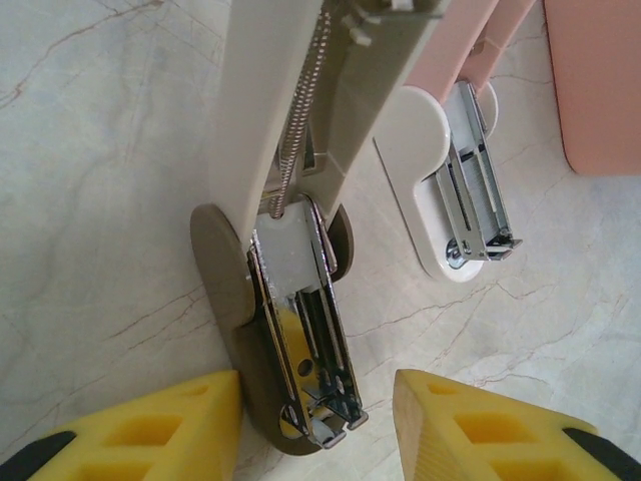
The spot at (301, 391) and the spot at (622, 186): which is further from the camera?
the spot at (622, 186)
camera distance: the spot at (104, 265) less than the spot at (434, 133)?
yes
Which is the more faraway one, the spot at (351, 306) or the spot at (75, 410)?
the spot at (351, 306)
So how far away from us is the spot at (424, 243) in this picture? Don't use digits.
twelve centimetres
